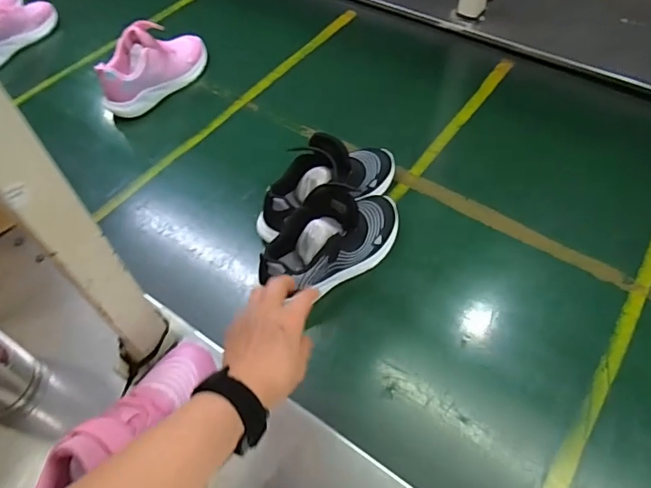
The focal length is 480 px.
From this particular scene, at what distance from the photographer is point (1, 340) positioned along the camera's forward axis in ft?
1.633

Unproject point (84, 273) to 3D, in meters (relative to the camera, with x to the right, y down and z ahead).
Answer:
(-0.205, 0.025, 0.410)

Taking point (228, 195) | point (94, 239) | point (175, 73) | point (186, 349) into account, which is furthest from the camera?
point (175, 73)

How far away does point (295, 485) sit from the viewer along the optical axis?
49.4 cm

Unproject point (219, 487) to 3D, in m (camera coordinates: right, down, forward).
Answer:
(-0.107, 0.245, 0.484)

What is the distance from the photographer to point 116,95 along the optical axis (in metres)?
0.813

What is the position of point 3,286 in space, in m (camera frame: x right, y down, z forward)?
(-0.418, 0.055, 0.626)

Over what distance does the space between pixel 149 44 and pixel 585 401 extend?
33.78 inches

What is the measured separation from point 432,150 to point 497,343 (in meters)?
0.341

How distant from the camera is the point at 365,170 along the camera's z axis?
0.706 metres

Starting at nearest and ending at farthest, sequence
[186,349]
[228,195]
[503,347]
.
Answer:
[186,349] → [503,347] → [228,195]

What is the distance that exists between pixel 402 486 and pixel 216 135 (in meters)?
0.600

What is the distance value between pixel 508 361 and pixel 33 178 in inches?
22.09

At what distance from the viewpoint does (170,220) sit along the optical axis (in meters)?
0.717

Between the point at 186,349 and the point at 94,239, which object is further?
the point at 186,349

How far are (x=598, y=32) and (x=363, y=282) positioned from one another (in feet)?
3.085

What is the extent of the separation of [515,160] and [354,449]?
72.8 centimetres

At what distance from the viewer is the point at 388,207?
2.260 feet

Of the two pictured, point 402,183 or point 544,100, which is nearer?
point 402,183

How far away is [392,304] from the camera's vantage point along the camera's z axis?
2.203ft

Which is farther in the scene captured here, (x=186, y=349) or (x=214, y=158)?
(x=214, y=158)

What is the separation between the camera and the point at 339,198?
599 millimetres

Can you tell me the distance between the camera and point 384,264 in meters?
0.679
